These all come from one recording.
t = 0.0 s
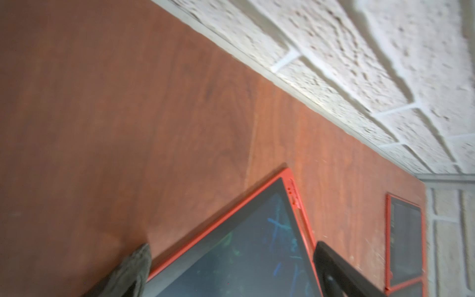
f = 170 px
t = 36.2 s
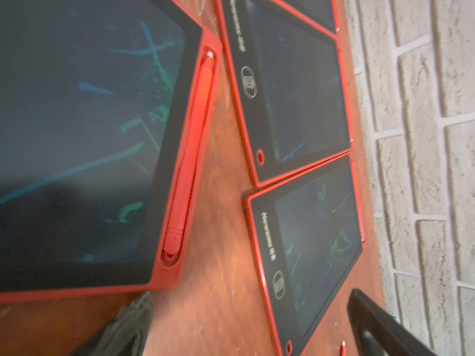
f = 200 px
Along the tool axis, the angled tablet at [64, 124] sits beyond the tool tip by 0.6 inches.
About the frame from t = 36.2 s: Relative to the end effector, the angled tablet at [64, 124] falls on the left.
